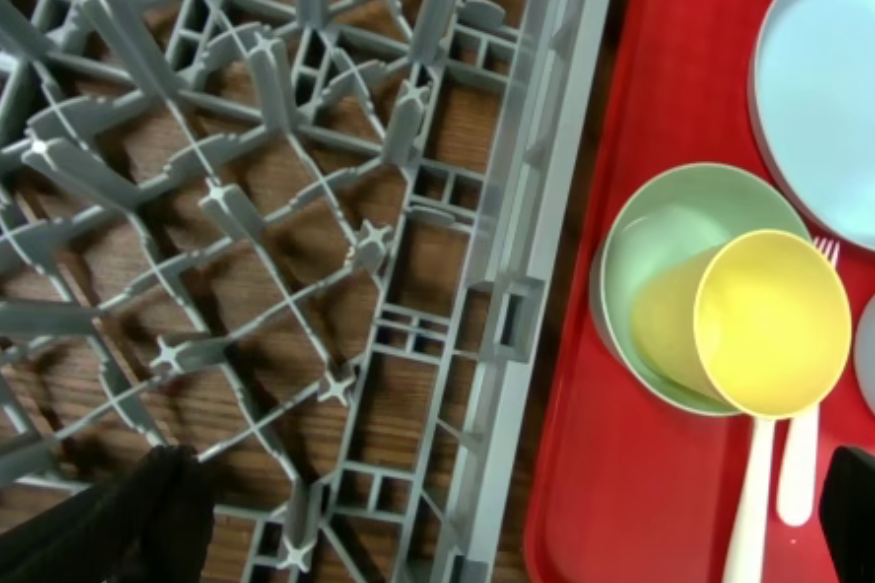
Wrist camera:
| distance, fingertips to the red tray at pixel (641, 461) (meters) | 0.257 |
| the yellow cup/the thin white utensil at pixel (795, 501) closer to jaws | yellow cup |
